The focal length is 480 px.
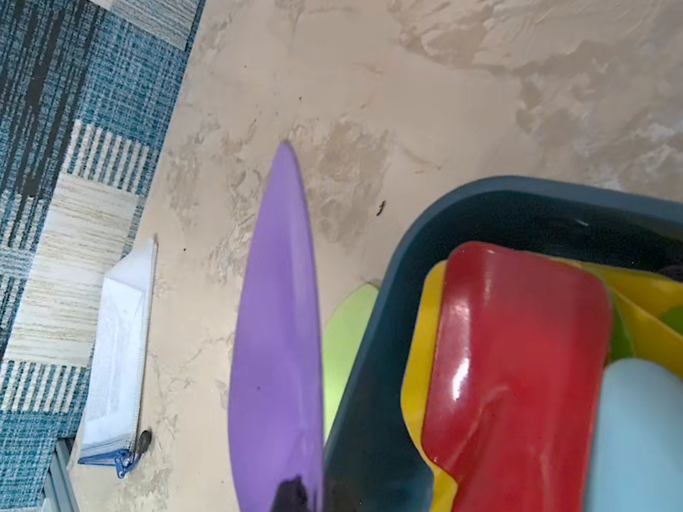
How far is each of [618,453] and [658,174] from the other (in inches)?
4.79

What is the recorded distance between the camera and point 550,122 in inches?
9.90

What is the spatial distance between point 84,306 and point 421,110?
600mm

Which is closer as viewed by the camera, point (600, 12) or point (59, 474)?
point (600, 12)

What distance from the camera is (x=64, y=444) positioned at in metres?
0.72

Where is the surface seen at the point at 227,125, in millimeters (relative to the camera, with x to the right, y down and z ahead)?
(-125, -133, 514)

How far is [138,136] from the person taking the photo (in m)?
0.69

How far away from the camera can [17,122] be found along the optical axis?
0.59 metres

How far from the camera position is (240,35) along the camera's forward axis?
0.54 meters

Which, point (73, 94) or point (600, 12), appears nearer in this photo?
point (600, 12)

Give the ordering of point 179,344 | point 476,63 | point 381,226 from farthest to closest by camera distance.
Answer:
point 179,344, point 381,226, point 476,63

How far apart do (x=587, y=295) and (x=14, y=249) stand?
700mm

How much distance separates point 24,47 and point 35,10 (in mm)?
46

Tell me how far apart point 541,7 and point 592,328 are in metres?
0.19

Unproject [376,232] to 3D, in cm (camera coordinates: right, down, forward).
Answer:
(2.1, -1.5, 32.4)

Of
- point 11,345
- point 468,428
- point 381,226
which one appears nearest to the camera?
point 468,428

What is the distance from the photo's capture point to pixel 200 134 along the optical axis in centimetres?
56.0

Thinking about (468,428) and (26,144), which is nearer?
(468,428)

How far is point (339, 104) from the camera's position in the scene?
1.241 feet

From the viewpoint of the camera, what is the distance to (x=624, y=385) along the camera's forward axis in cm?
14.2

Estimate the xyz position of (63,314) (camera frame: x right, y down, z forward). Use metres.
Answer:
(-0.406, 0.078, 0.684)

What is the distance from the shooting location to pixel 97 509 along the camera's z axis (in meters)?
0.56

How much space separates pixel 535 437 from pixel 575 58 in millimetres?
178
